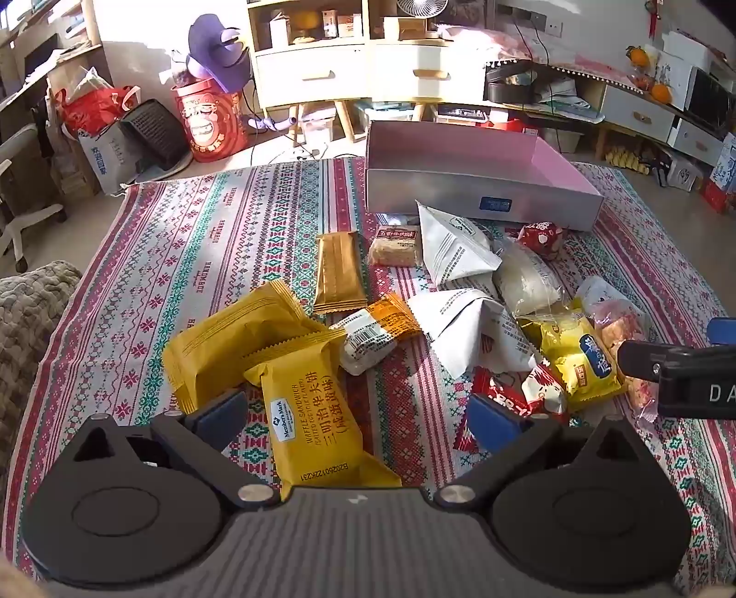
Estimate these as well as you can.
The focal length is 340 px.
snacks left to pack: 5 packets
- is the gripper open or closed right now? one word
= open
- Taking depth into account, what's the distance between the patterned cloth @ (193,258) and the gold bar packet @ (338,272) (cm)? Number only.
= 14.6
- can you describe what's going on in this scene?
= a gripper is reaching over a patterned cloth scattered with wrapped snacks and crumpled paper. an open box sits behind them, and further back there's a cluttered room with drawers, shelves and bags.
- Could you check if the yellow waffle sandwich packet @ (318,423) is closer to the camera than 7.2 cm? (Y/N)
= N.
- Estimate the extra distance from the camera to the spot at (395,143) compared with the patterned cloth @ (193,258). (Unit: cm) Number only.
= 11.0
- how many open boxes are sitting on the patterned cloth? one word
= one
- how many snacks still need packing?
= 5 packets
